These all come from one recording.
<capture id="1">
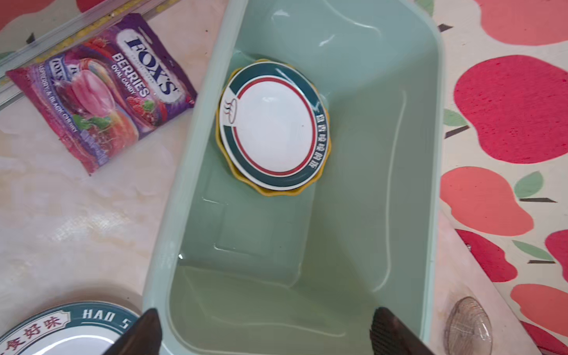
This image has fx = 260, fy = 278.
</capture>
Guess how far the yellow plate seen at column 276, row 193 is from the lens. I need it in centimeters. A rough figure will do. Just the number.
37

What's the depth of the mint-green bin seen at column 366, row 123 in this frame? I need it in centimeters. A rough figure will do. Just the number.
39

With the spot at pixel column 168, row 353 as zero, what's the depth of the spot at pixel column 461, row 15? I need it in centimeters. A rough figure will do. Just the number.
22

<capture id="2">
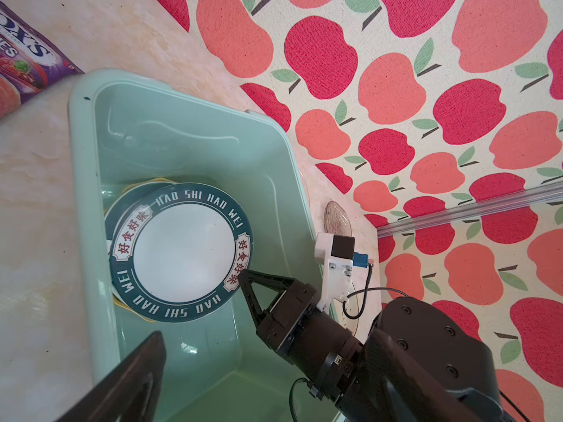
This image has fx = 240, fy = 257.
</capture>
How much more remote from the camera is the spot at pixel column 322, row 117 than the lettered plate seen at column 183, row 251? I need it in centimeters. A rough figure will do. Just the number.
41

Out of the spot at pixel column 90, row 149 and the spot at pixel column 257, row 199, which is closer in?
spot at pixel column 90, row 149

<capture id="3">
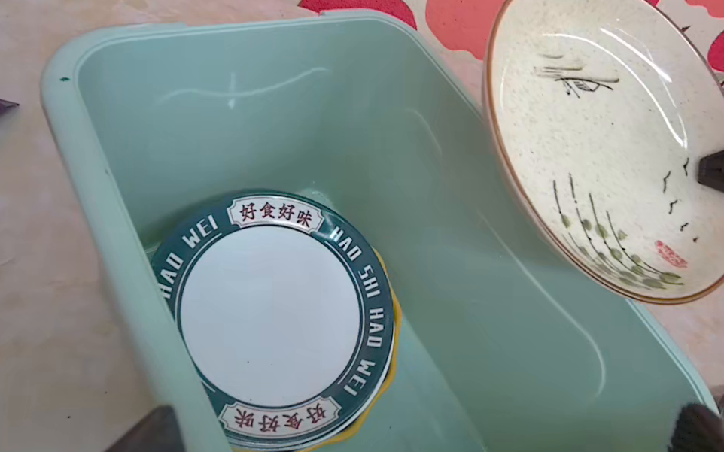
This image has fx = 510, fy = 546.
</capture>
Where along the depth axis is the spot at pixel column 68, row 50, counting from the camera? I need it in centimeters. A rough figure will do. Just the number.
26

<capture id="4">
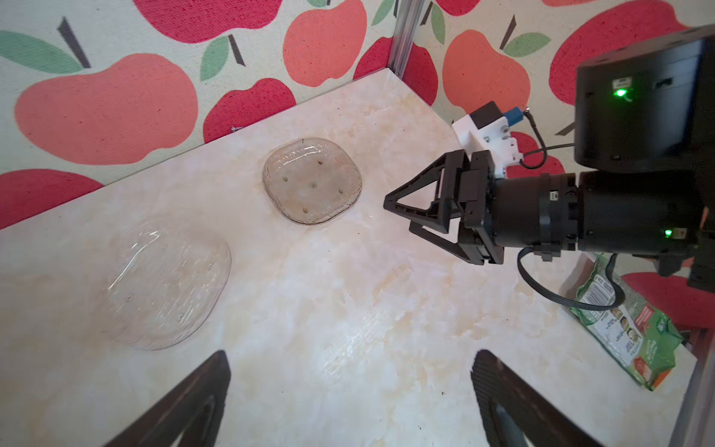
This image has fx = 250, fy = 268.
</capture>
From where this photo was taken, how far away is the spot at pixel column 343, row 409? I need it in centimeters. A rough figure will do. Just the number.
28

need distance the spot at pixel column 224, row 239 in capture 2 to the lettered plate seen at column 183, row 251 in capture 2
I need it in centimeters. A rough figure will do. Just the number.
5

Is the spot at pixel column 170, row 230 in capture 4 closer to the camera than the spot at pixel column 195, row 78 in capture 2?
yes

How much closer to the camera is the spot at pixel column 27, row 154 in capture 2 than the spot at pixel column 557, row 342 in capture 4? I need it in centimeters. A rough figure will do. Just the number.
8

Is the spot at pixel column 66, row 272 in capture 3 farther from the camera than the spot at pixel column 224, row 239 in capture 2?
yes

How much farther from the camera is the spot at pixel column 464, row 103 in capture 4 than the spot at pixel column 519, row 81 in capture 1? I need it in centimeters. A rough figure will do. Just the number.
16

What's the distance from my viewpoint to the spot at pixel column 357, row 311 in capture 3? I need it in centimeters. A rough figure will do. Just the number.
42

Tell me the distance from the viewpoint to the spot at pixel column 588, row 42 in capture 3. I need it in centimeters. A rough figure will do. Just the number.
28

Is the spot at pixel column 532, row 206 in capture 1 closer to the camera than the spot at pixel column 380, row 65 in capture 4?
yes

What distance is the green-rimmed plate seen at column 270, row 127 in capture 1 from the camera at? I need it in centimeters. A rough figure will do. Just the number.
40

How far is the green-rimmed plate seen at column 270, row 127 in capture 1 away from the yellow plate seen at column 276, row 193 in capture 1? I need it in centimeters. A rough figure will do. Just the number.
10

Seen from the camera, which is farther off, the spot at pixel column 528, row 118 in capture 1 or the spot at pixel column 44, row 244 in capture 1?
spot at pixel column 528, row 118 in capture 1

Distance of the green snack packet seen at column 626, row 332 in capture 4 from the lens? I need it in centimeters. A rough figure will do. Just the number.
36

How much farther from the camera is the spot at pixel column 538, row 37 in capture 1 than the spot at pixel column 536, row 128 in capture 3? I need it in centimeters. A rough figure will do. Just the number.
9

